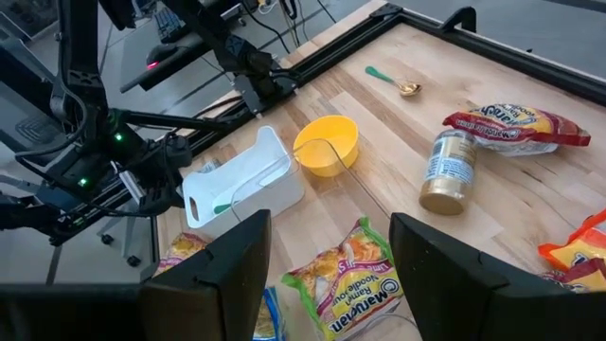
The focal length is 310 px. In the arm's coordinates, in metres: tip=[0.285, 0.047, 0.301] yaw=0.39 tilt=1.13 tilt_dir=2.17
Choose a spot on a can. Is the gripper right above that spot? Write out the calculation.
Can: pixel (445, 195)
Where the gripper would land: below the picture
Offset right in the picture ≈ 0.067 m
Offset up in the picture ≈ 0.174 m
Picture right, in the arm's axes = (cos(yaw), sin(yaw)) = (cos(0.39), sin(0.39)) = (0.925, 0.380)
Picture up, in the arm's axes = (-sin(yaw), cos(yaw)) = (-0.380, 0.925)
Move = offset right · picture right + offset up · picture up = 0.067 · (0.925, 0.380) + 0.174 · (-0.380, 0.925) = (-0.004, 0.186) m
Goal = tip + move = (0.285, 0.047) + (-0.004, 0.186) = (0.281, 0.233) m
Length of the move = √((-0.004)² + 0.186²) = 0.186 m
Lined up (within 0.02 m)? 0.186 ≥ 0.02, so no
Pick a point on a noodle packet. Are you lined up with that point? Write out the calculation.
Noodle packet: pixel (347, 285)
Where the gripper would land: below the picture
Offset right in the picture ≈ -0.067 m
Offset up in the picture ≈ 0.081 m
Picture right, in the arm's axes = (cos(yaw), sin(yaw)) = (cos(0.39), sin(0.39)) = (0.925, 0.380)
Picture up, in the arm's axes = (-sin(yaw), cos(yaw)) = (-0.380, 0.925)
Move = offset right · picture right + offset up · picture up = -0.067 · (0.925, 0.380) + 0.081 · (-0.380, 0.925) = (-0.093, 0.049) m
Goal = tip + move = (0.285, 0.047) + (-0.093, 0.049) = (0.192, 0.096) m
Length of the move = √((-0.093)² + 0.049²) = 0.105 m
Lined up (within 0.02 m)? 0.105 ≥ 0.02, so no
